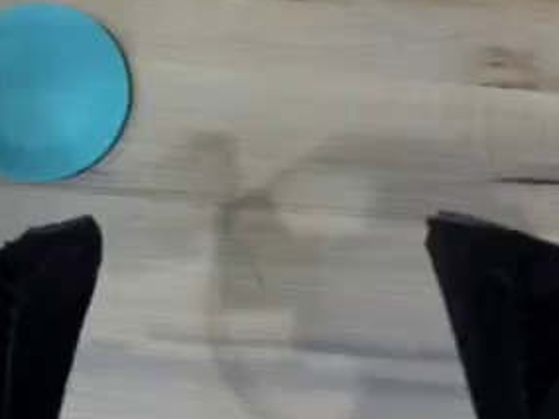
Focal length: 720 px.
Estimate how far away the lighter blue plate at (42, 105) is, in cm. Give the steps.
True span ≈ 11.4 cm
Opposite edges: (42, 2), (42, 179)
Span in the image = 179 - 2 = 177 px
Distance from the camera = focal length · true span / span in the image = 720 · 11.4 / 177 = 46.4 cm
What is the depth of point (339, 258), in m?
0.46
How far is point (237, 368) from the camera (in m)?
0.46
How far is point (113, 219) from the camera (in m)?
0.47
